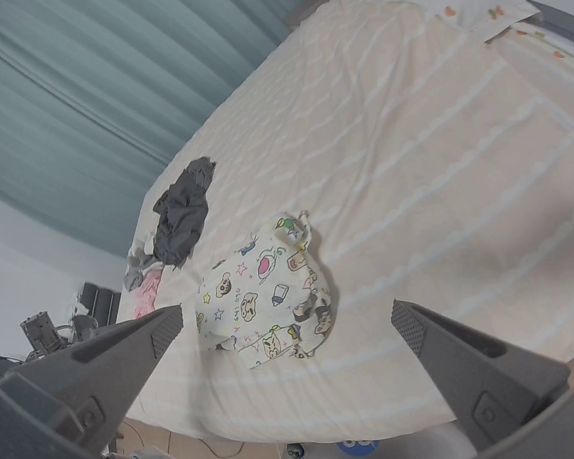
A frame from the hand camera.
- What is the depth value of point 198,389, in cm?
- The depth is 43.8 centimetres.
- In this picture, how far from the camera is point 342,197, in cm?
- 37.8 centimetres, roughly.
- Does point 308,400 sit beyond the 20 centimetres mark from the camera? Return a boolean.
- True
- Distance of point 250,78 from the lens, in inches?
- That's 40.5 inches.
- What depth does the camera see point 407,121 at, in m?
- Approximately 0.318 metres.
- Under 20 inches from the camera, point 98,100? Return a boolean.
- False
